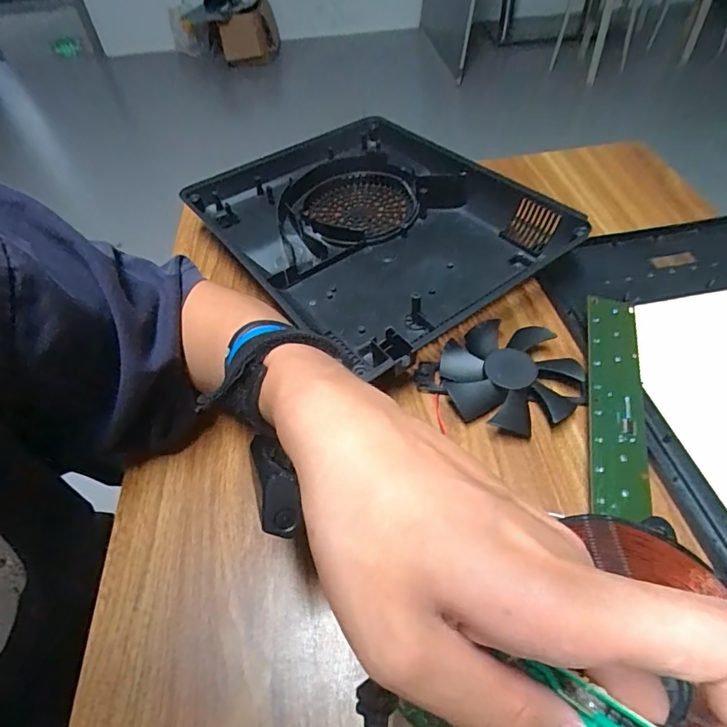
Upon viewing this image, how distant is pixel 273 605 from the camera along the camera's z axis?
0.293 m

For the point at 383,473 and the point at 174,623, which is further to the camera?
the point at 174,623

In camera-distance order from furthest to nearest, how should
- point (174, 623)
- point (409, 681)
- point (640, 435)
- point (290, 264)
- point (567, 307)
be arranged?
point (290, 264)
point (567, 307)
point (640, 435)
point (174, 623)
point (409, 681)

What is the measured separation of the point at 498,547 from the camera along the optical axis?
13.4cm

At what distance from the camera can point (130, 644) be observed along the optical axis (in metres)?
0.285

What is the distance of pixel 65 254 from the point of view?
267 mm

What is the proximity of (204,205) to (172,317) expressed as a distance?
0.281 metres

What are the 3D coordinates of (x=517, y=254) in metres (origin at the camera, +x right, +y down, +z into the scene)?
(0.150, -0.106, 0.466)

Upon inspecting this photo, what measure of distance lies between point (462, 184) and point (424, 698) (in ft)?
1.569

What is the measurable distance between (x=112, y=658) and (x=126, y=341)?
187 mm

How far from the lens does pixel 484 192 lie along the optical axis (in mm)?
500

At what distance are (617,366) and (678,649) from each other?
28.0cm

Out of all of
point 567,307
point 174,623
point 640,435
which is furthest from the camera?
point 567,307

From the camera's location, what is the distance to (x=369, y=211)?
21.54 inches

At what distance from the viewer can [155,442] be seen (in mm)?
350

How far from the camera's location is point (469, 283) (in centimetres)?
45.5

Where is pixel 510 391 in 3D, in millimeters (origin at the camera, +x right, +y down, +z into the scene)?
(110, 21, 355)

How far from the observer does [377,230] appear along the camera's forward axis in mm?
515

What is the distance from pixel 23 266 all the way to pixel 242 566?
0.702 ft

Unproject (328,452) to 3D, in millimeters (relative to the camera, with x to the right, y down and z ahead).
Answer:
(-12, 31, 168)

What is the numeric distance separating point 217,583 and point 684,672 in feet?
0.860

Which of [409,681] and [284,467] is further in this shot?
[284,467]

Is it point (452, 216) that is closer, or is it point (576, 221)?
point (576, 221)
